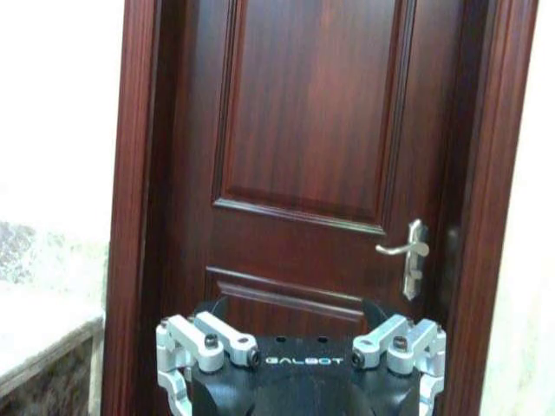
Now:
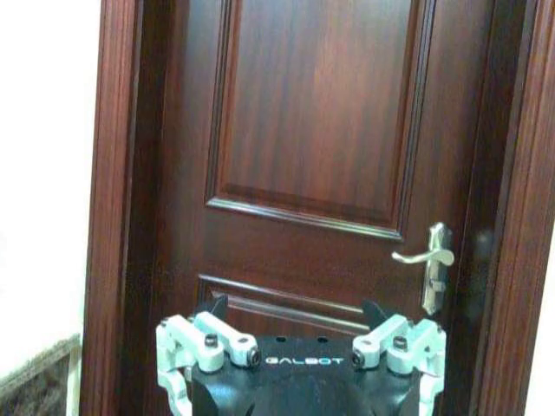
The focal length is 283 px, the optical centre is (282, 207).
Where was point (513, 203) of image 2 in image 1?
[476, 202]
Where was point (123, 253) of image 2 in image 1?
[141, 247]
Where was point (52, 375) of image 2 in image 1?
[79, 354]
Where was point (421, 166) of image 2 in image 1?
[402, 171]
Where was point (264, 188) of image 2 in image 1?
[265, 189]
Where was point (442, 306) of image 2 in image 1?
[420, 292]
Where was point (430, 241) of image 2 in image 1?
[410, 235]
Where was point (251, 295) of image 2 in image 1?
[252, 285]
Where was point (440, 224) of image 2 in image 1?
[418, 221]
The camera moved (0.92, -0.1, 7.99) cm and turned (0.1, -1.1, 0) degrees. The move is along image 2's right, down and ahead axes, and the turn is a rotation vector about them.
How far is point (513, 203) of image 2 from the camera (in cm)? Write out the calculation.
In image 1: (476, 202)
Lens distortion: small
Without the rotation = (476, 202) rotated by (-0.1, 1.1, 0) degrees = (484, 202)
Disparity in x = 484 − 513 = -29 px
Pixels from centre = 484 − 282 = 202 px
Depth = (focal length × move right − pixels from centre × move ahead) ÷ disparity = (283 × 0.92 − 202 × 7.99) ÷ (-29) = (260.36 − 1613.98) ÷ (-29) = -1353.62 ÷ (-29) = 46.7 cm
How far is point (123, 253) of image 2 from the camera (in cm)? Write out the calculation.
In image 1: (141, 247)
Lens distortion: small, but non-square pixels can throw off triangulation
Depth by eye ≈ 55.1 cm
